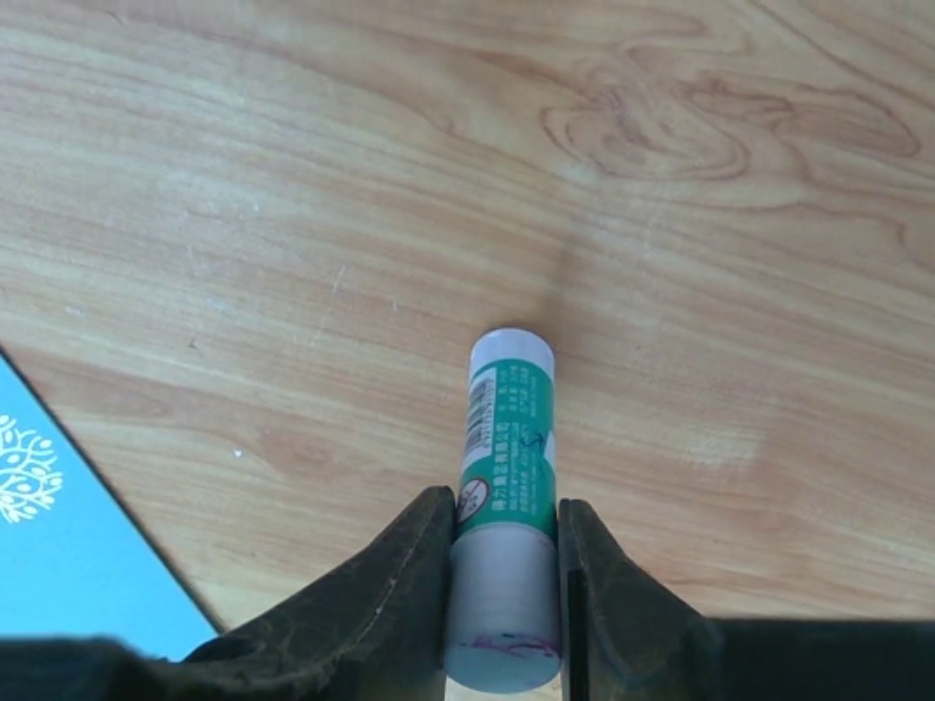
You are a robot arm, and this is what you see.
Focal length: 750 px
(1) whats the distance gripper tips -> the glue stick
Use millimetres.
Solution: 24 mm
